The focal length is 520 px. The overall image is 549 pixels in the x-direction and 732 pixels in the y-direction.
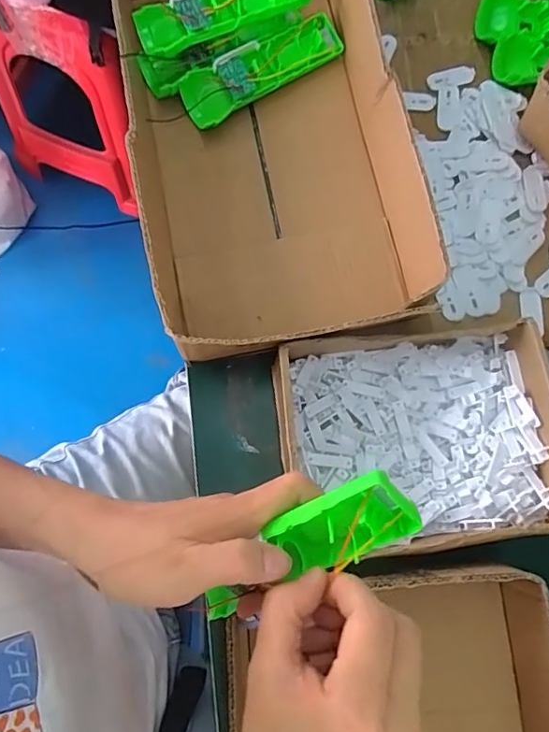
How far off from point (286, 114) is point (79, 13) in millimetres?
501

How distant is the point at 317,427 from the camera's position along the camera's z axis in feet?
1.450

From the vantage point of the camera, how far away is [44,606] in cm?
32.7

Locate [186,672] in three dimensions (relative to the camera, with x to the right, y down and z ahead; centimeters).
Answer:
(-9.2, 31.3, 51.9)

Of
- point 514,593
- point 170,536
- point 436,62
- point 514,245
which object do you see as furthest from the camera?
point 436,62

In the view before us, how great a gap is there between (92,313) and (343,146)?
86.5 cm

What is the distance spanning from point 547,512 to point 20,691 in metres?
0.372

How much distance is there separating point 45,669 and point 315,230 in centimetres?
38.6

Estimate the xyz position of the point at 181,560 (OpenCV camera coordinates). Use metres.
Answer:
(-0.048, 0.098, 0.258)

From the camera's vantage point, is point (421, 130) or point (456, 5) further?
point (456, 5)

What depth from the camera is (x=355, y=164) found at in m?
0.476

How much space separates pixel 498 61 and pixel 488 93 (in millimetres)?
36

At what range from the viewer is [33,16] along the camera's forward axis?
0.840 meters

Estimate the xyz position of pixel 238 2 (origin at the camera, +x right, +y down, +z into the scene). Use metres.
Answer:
(-0.036, -0.329, 0.482)

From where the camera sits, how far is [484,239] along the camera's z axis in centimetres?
48.8

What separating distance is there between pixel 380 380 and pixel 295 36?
0.345 m

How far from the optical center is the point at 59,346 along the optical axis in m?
1.195

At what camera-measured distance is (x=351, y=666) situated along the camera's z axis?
218mm

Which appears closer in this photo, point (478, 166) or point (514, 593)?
point (514, 593)

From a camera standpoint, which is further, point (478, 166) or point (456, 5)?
point (456, 5)

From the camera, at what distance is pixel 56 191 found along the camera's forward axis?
49.48 inches

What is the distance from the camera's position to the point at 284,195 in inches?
19.57

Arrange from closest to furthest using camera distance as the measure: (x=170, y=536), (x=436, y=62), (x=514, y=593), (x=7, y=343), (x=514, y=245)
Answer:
(x=170, y=536) → (x=514, y=593) → (x=514, y=245) → (x=436, y=62) → (x=7, y=343)
